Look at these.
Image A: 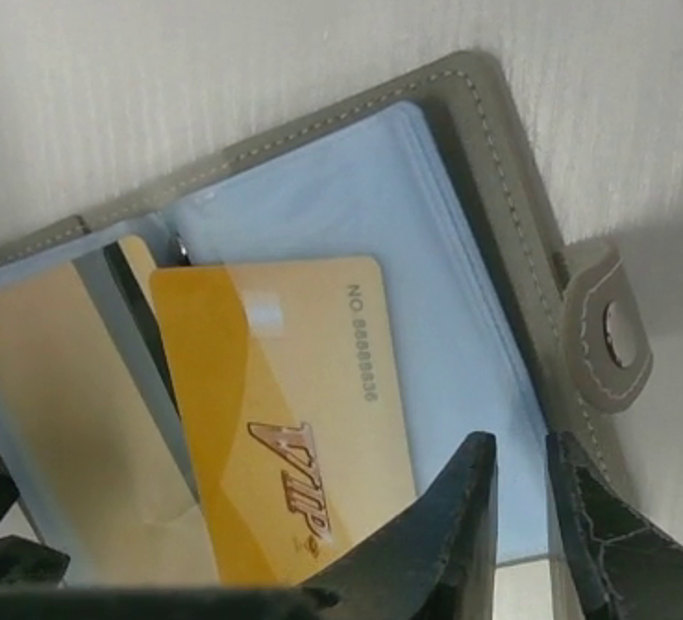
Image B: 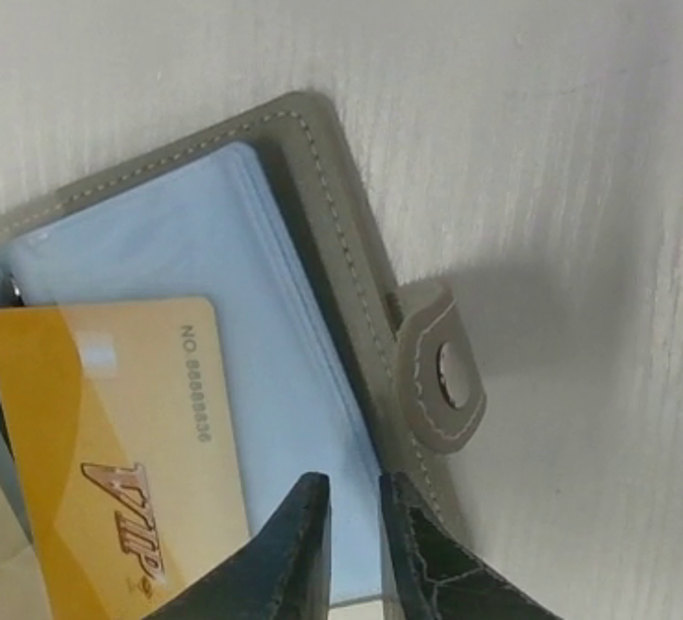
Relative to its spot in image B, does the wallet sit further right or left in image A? Right.
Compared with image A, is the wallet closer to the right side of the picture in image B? No.
